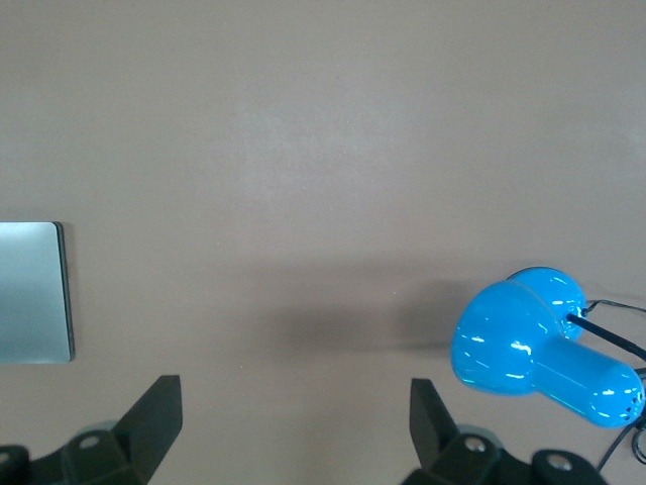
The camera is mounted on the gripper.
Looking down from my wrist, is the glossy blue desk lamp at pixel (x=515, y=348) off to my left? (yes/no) No.
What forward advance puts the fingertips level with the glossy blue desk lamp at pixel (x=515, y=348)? 17.2 cm.
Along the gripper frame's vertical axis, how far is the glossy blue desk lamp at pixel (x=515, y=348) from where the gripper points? 5.2 cm down.
